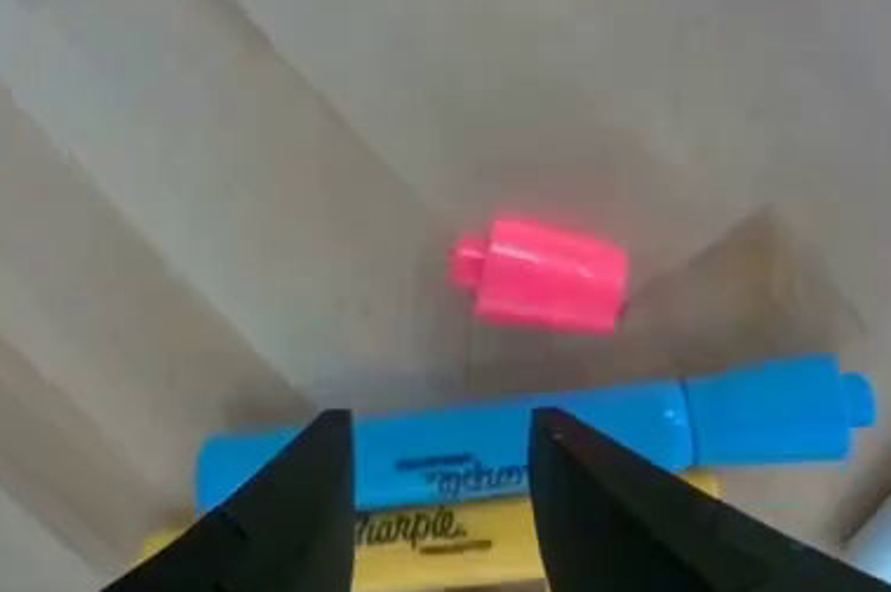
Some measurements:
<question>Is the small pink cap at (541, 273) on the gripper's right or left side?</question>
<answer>right</answer>
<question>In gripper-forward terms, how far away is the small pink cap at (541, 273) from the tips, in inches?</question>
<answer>approximately 1.3 inches</answer>
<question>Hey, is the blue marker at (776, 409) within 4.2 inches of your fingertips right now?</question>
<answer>yes</answer>
